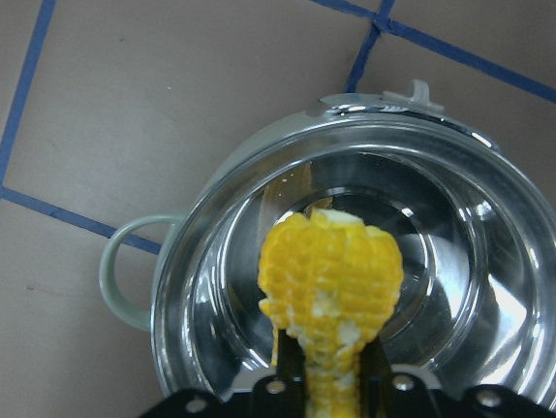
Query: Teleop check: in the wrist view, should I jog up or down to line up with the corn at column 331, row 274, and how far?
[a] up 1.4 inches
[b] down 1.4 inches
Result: a
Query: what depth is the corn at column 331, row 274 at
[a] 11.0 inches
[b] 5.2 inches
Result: b
